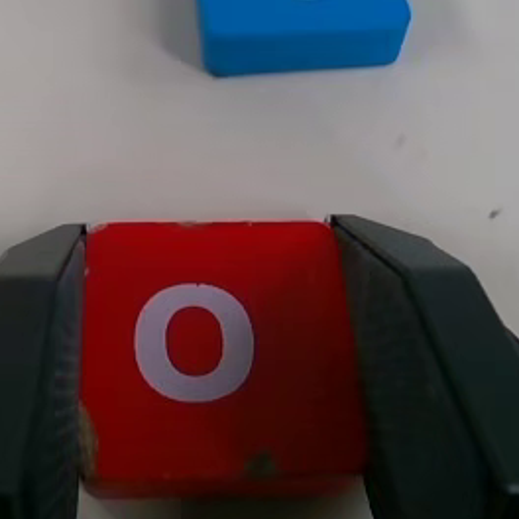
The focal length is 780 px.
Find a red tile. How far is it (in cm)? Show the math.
Position in the image: (217, 362)
Edge pixels: (218, 224), (224, 491)
Apparent size = √((224 - 218)² + (491 - 224)²) = 267 px
Real size ≈ 3.2 cm
Distance from the camera = focal length · real size / apparent size = 780 · 3.2 / 267 = 9.3 cm
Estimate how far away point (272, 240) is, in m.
0.10
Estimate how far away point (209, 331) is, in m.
0.09
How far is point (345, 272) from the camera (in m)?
0.09
